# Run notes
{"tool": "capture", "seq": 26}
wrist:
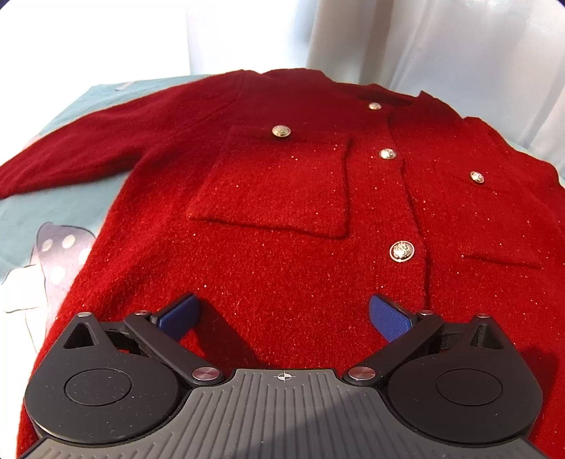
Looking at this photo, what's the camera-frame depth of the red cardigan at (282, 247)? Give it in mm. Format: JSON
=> {"result_mm": 167}
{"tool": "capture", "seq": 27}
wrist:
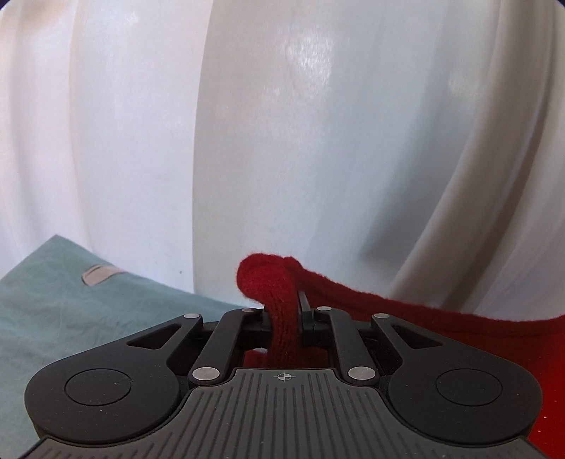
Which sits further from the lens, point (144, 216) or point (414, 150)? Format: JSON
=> {"result": "point (144, 216)"}
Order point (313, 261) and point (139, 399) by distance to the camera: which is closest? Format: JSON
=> {"result": "point (139, 399)"}
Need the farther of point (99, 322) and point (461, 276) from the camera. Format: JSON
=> {"result": "point (461, 276)"}
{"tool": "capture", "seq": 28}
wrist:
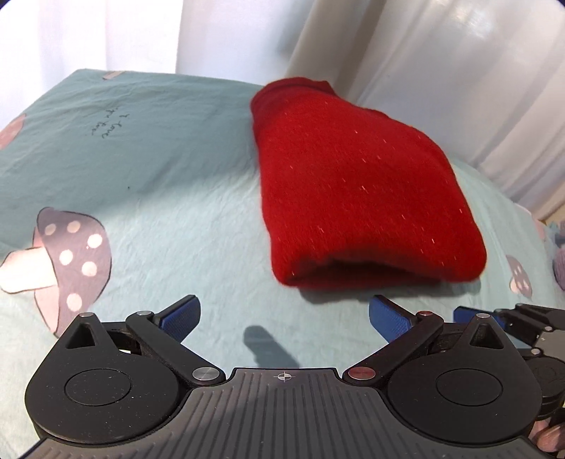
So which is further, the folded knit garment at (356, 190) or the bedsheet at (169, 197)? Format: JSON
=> {"result": "bedsheet"}
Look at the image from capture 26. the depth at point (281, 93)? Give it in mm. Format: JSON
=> {"result_mm": 289}
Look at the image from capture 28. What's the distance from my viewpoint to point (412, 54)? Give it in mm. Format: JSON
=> {"result_mm": 364}
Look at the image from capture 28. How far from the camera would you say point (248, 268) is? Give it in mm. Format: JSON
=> {"result_mm": 221}
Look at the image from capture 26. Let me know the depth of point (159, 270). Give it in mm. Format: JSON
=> {"result_mm": 149}
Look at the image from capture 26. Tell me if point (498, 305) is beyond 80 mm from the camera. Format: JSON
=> {"result": true}
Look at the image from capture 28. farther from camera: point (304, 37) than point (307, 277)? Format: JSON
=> {"result": true}
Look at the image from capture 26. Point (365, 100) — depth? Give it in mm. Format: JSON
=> {"result_mm": 307}
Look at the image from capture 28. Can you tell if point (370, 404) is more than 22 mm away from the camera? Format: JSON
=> {"result": true}
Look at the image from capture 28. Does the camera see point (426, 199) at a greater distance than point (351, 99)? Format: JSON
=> {"result": false}
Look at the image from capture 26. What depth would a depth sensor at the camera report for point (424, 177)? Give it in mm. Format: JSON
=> {"result_mm": 218}
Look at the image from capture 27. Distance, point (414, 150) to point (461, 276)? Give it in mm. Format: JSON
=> {"result_mm": 163}
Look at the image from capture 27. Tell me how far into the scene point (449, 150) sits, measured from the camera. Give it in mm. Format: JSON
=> {"result_mm": 200}
